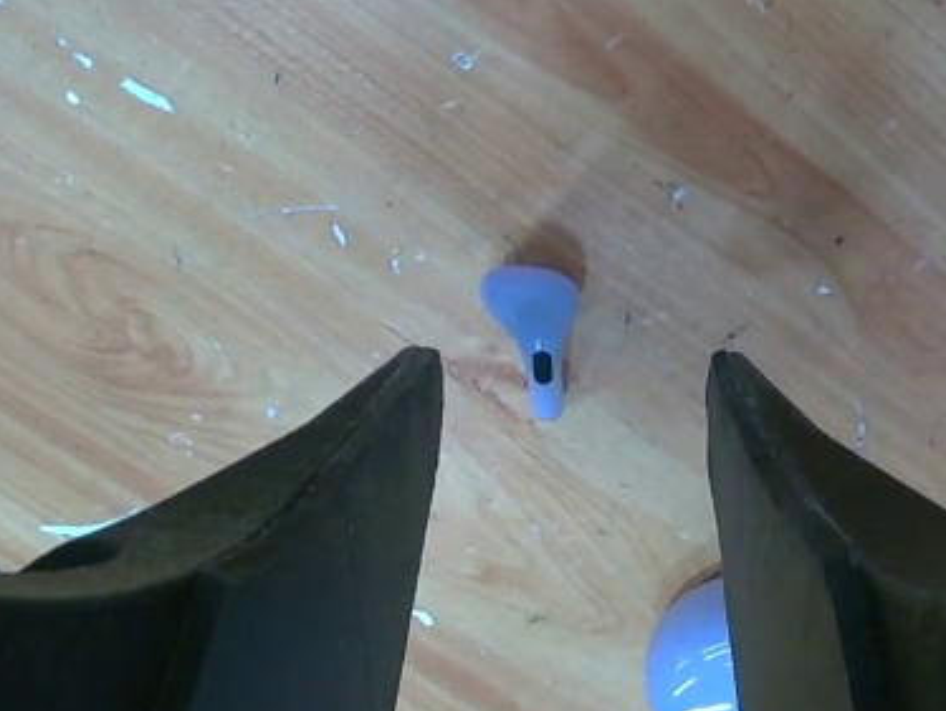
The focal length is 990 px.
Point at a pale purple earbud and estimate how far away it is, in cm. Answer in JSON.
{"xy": [529, 299], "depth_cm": 16.3}
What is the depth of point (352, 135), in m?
0.160
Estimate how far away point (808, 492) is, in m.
0.092
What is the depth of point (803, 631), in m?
0.080
